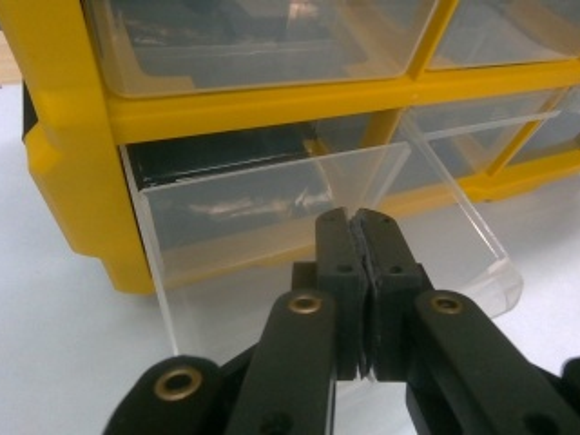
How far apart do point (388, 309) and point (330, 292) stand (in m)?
0.012

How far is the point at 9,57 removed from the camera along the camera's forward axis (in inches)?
12.83

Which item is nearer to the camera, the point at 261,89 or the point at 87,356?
the point at 261,89

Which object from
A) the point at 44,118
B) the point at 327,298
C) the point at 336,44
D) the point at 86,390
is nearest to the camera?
the point at 327,298

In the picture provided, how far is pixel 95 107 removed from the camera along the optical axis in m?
0.112

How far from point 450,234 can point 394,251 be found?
3.42 inches

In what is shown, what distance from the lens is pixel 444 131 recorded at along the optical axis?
0.613 feet

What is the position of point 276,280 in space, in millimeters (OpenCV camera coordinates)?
(-7, 36, 229)

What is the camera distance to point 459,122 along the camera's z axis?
189mm

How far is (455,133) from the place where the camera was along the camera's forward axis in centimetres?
19.0

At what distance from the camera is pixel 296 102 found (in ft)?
0.474

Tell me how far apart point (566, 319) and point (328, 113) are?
0.221m

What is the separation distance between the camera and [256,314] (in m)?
0.216

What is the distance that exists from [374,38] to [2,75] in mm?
293

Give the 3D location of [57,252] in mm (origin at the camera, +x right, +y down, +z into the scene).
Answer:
(-125, 19, 220)

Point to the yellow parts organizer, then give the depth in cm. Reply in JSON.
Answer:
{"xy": [67, 136], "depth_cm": 11.4}

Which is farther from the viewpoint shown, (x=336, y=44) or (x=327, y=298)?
(x=336, y=44)

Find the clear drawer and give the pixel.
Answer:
(294, 203)

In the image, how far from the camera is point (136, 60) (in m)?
0.117
